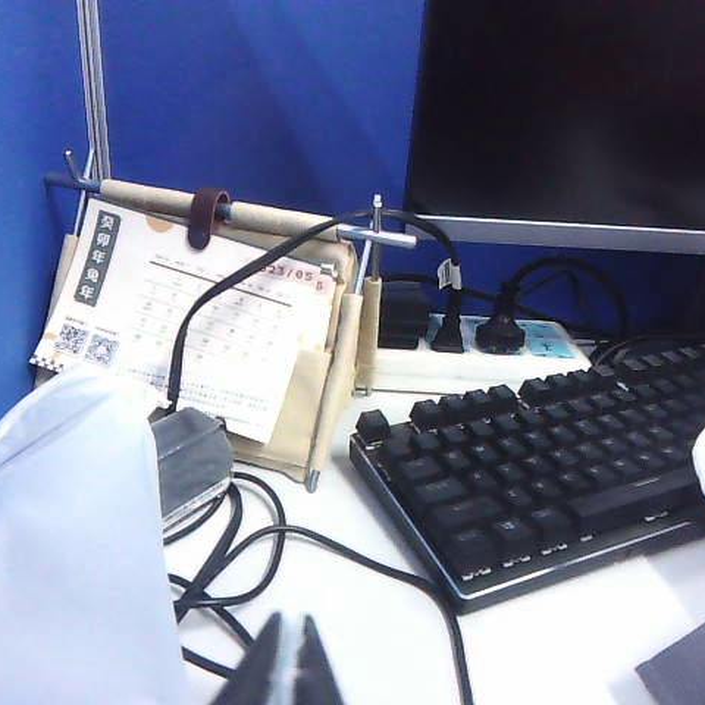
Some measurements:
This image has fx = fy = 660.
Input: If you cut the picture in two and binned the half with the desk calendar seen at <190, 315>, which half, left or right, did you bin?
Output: left
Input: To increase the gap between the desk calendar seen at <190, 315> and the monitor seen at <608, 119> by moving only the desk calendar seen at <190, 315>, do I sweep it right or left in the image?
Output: left
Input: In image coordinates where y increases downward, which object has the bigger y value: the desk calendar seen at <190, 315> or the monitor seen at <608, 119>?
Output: the desk calendar
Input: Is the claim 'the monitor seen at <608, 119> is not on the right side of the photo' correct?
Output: no
